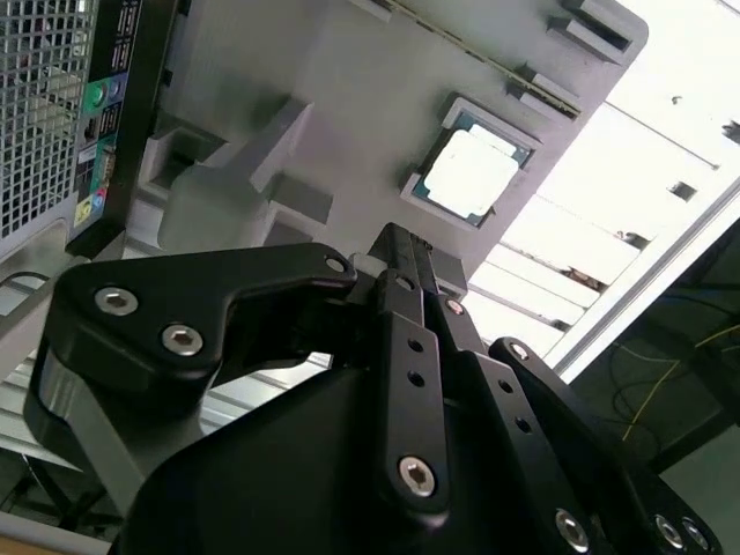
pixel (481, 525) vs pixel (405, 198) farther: Pixel (405, 198)
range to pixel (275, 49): 24.3 cm
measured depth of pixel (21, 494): 183.7 cm
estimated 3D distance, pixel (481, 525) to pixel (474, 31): 23.5 cm
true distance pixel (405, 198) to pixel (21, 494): 231.8 cm
